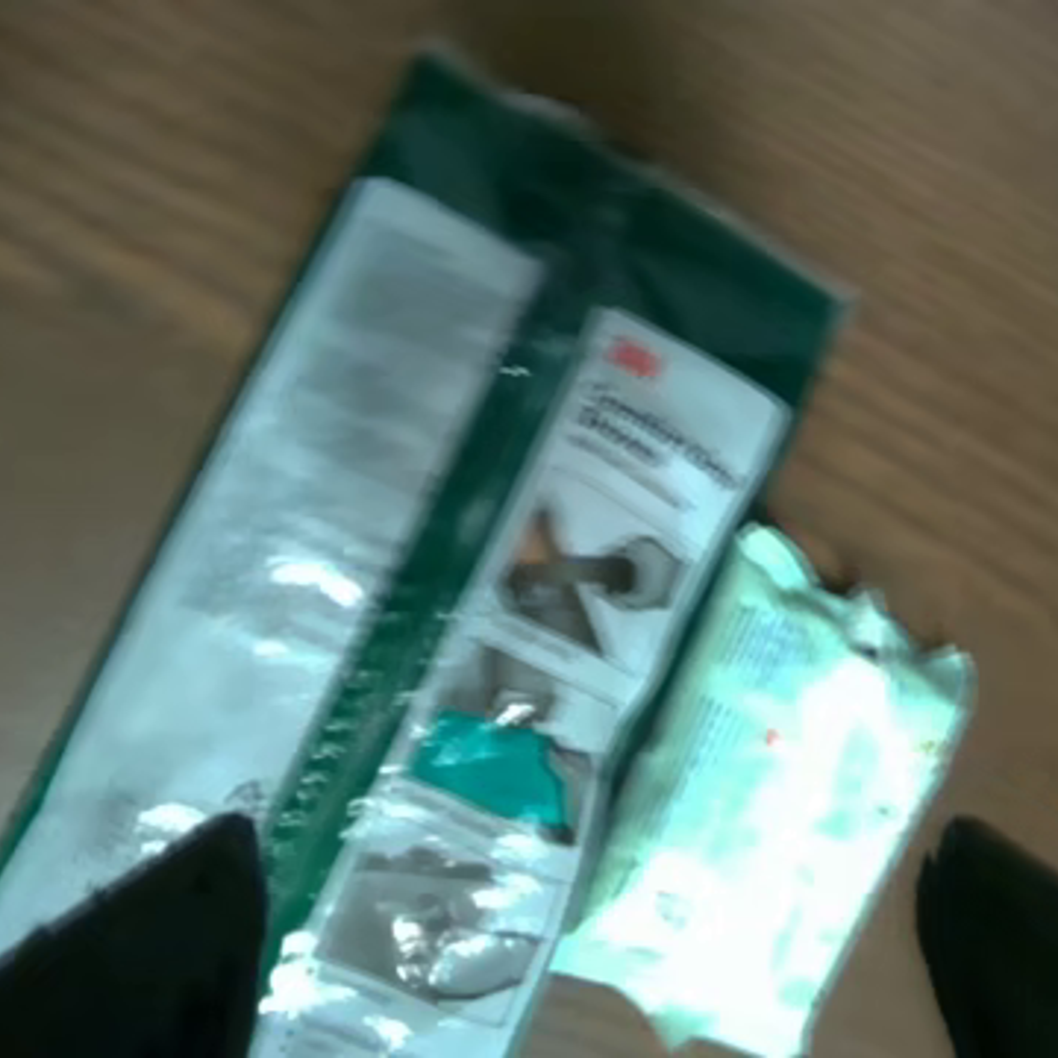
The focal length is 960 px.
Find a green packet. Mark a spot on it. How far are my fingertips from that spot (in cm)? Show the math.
Where the fingertips would meet: pixel (576, 868), depth ≈ 9.5 cm
Green packet: pixel (509, 424), depth ≈ 24.4 cm
Ahead = object depth − fingertip depth = 24.4 − 9.5 = 14.9 cm
Right of the fingertips ≈ -1.8 cm
Down from the fingertips ≈ -6.1 cm
Distance = √(ahead² + right² + down²) = √(14.9² + (-1.8)² + (-6.1)²) = 16.2 cm
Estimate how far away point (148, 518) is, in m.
0.24
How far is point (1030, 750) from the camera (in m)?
0.30
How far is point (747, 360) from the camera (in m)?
0.27
